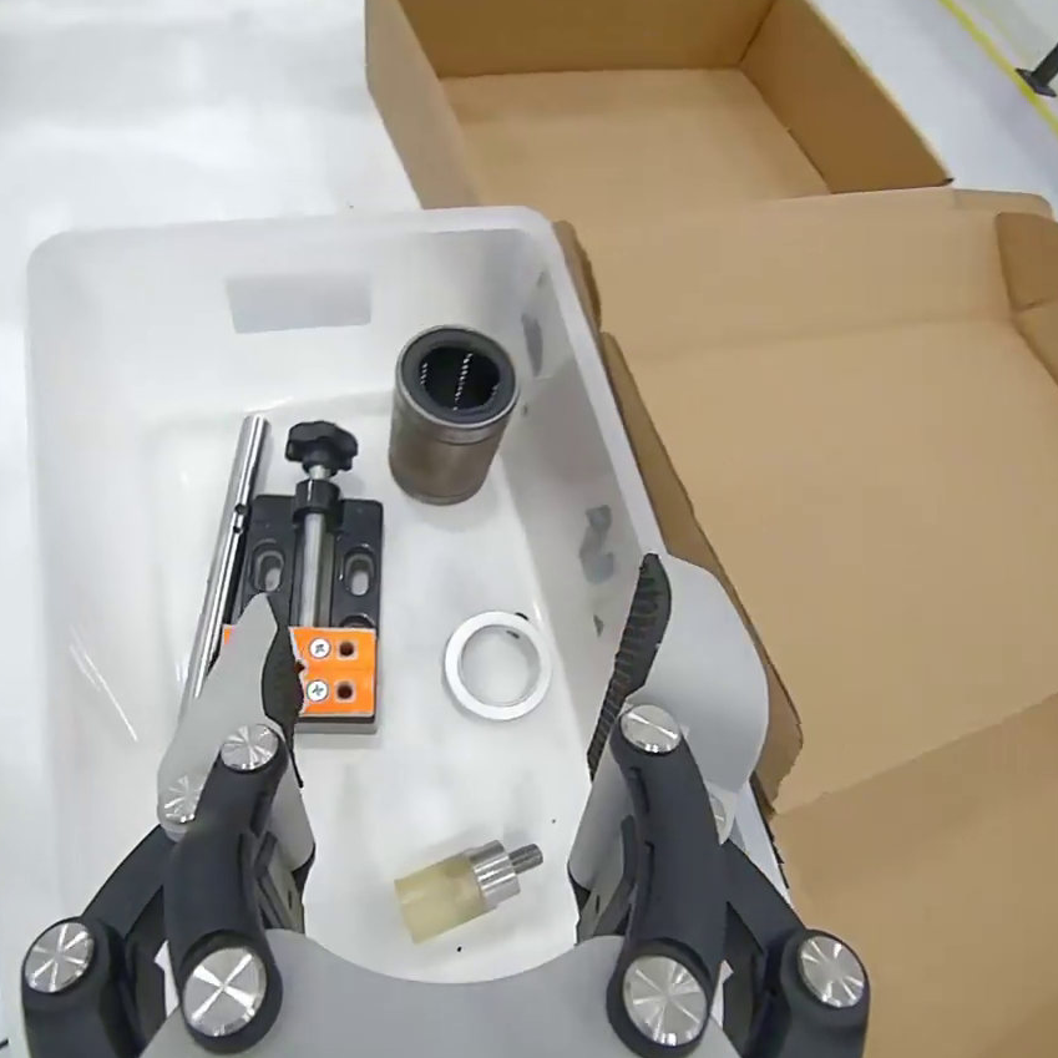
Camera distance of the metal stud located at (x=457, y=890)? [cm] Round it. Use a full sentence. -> The metal stud located at (x=457, y=890) sits 24 centimetres from the camera.
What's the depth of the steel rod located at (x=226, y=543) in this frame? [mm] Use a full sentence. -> The z-distance from the camera to the steel rod located at (x=226, y=543) is 279 millimetres.
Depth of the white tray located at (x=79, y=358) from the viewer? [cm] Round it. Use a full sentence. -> Seen from the camera, the white tray located at (x=79, y=358) lies at a depth of 23 centimetres.
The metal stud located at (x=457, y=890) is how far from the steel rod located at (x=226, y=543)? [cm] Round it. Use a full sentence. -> Going straight from the steel rod located at (x=226, y=543) to the metal stud located at (x=457, y=890) covers 18 centimetres.
